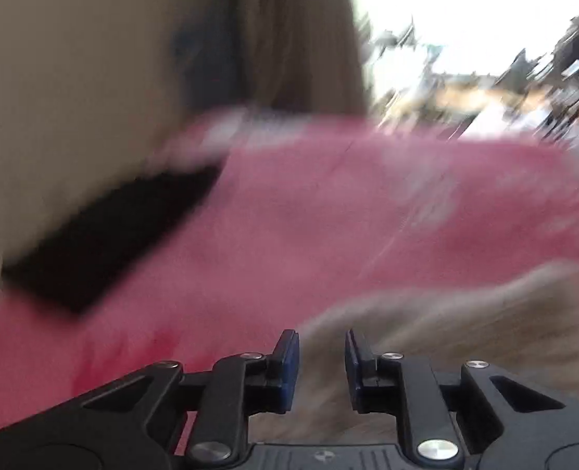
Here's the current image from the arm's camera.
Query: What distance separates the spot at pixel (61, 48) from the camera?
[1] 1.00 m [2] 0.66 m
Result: [1]
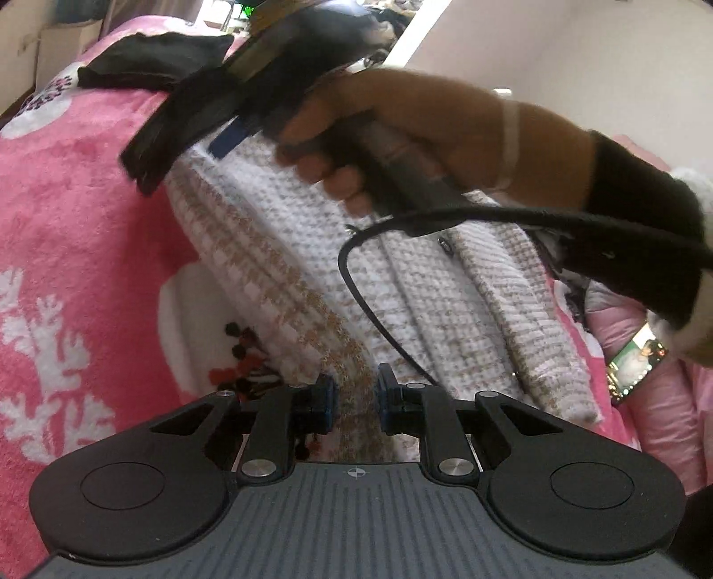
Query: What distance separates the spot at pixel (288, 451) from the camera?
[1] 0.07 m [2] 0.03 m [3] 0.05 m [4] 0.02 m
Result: [1]
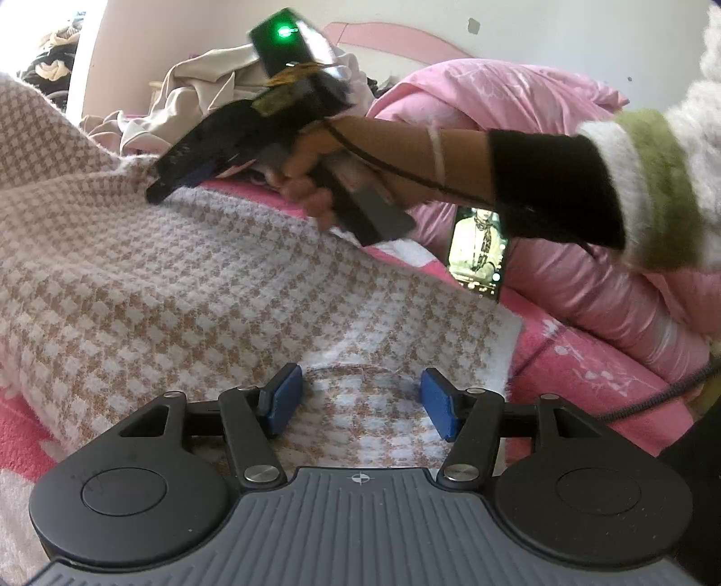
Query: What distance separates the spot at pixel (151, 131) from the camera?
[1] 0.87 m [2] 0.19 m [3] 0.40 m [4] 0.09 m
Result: [3]
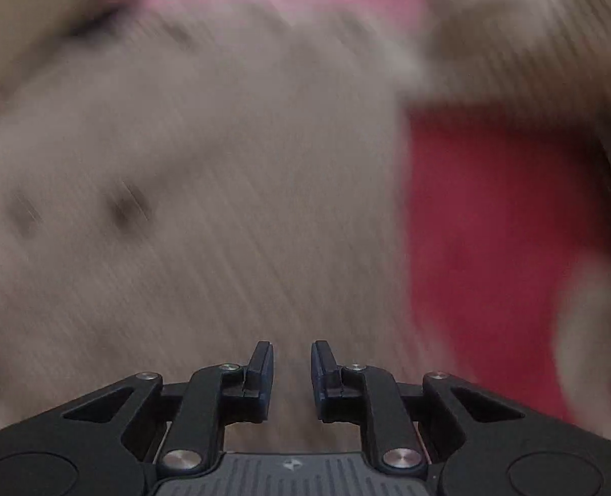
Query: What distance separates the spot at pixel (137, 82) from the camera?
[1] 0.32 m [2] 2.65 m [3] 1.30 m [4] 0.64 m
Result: [1]
